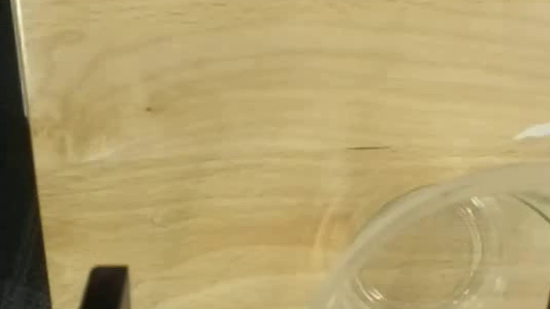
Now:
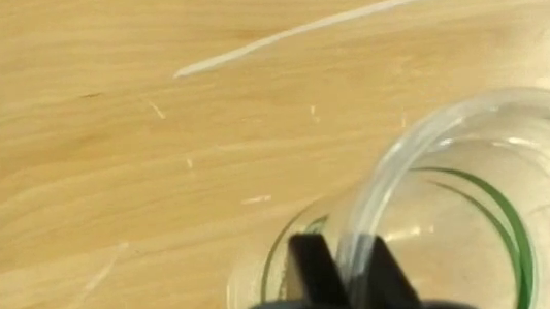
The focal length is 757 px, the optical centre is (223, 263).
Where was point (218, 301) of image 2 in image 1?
out of view
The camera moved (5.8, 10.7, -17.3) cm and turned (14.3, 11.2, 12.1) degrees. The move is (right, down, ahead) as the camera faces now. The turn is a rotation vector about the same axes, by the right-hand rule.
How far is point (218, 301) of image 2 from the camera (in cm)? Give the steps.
Match in image 1: out of view, so can't triangulate
Depth by eye ≈ 43.1 cm
